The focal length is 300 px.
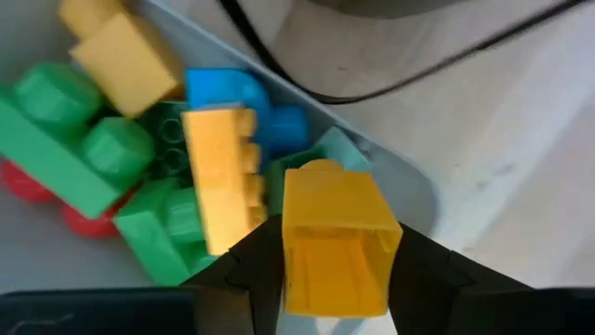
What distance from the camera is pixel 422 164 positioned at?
199mm

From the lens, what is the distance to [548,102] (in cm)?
18.9

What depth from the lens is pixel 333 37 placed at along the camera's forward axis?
170 mm

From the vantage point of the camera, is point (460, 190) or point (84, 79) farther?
point (460, 190)

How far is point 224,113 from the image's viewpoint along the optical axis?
0.391 feet

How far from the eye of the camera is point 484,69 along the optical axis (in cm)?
18.0

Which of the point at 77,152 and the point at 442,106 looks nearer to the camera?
the point at 77,152

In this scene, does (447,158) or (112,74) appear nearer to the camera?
(112,74)

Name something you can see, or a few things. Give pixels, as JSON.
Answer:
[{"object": "yellow block", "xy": [336, 238]}]

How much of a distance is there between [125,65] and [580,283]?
1.149ft

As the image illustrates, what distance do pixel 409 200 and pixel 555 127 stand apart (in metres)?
0.105

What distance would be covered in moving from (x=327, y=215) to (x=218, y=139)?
0.062 meters

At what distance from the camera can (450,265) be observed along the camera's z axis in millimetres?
66

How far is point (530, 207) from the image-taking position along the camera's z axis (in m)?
0.214

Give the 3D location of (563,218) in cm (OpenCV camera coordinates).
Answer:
(19.4, 3.5, 21.9)

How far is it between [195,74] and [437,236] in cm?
19.2

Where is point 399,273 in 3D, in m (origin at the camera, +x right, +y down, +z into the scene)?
(0.027, 0.027, 0.080)

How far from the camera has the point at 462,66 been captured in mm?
179
